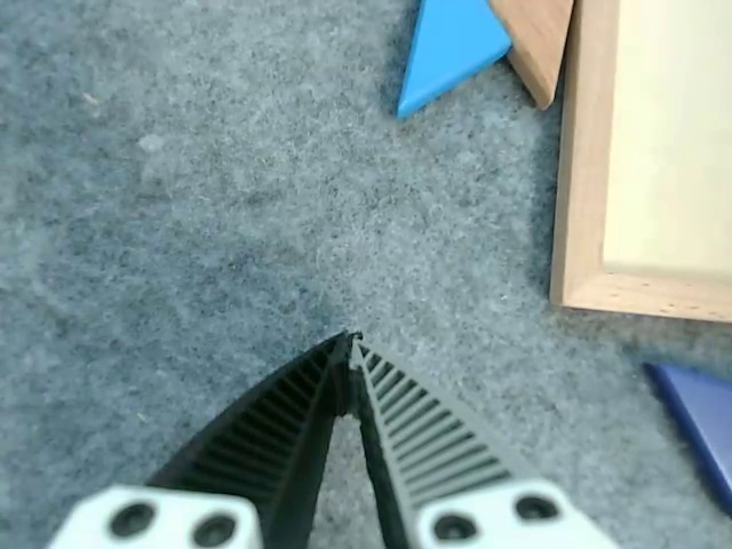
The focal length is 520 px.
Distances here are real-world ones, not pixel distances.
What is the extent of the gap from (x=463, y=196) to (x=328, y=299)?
0.04m

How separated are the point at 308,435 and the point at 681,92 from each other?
130 millimetres

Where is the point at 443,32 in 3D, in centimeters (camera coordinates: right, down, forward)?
(2.0, -6.1, 13.0)

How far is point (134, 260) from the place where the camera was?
0.439 feet

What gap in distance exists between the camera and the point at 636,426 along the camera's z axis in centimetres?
13.5

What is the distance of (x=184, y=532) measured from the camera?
67 millimetres

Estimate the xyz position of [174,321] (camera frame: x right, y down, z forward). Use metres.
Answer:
(-0.049, 0.012, 0.134)

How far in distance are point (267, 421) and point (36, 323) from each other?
0.252 feet

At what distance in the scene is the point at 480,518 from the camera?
7.0 cm

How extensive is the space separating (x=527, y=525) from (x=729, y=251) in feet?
0.35

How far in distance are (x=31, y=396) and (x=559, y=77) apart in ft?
0.52

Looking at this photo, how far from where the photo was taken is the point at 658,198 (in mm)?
136

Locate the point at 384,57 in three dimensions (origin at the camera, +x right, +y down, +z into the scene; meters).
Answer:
(0.005, -0.058, 0.138)

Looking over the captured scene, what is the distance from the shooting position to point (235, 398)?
13.3cm

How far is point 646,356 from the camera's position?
136 mm

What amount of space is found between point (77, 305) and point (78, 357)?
0.043 ft

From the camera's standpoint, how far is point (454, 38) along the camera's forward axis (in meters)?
0.13

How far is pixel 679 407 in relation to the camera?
0.13m
